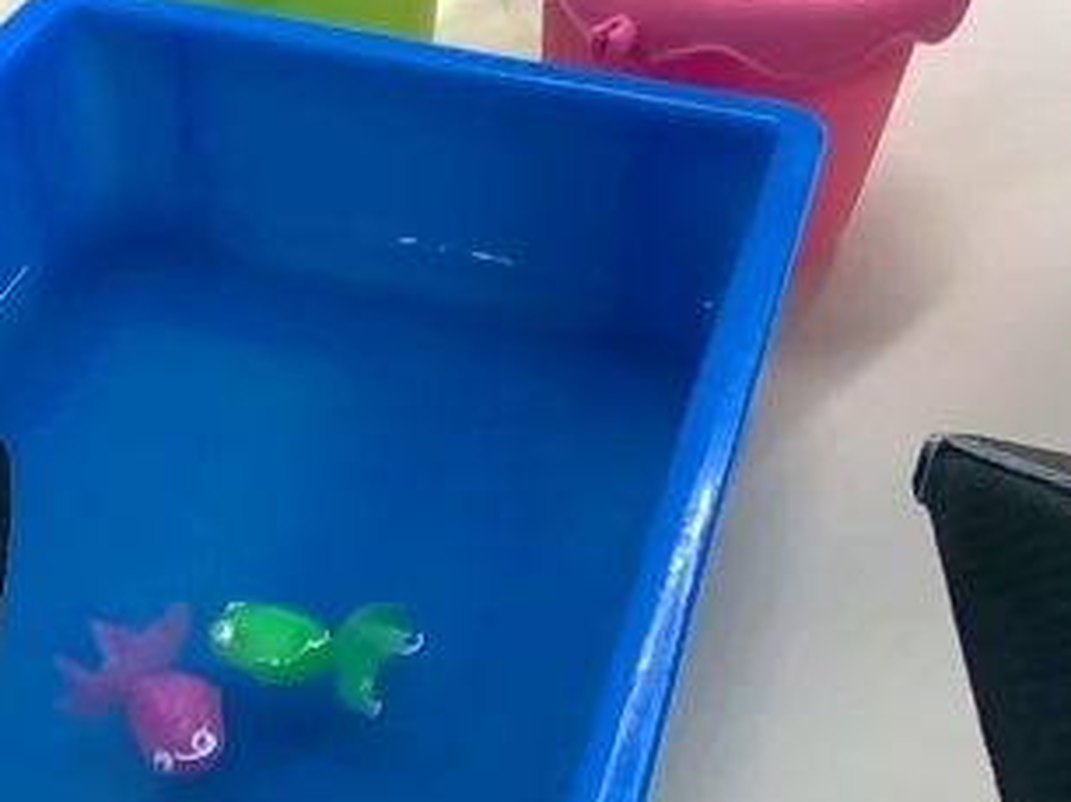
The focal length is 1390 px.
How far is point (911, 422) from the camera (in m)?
0.35
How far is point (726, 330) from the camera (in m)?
0.25
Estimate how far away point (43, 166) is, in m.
0.34
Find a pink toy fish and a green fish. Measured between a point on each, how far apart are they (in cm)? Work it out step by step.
Pink toy fish: at (173, 712), depth ≈ 26.0 cm
Green fish: at (267, 642), depth ≈ 26.8 cm
Gap in the image plane ≈ 2.1 cm
Depth gap = 26.8 − 26.0 = 0.8 cm
Distance = √(gap in the image plane² + depth gap²) = √(2.1² + 0.8²) = 2.2 cm
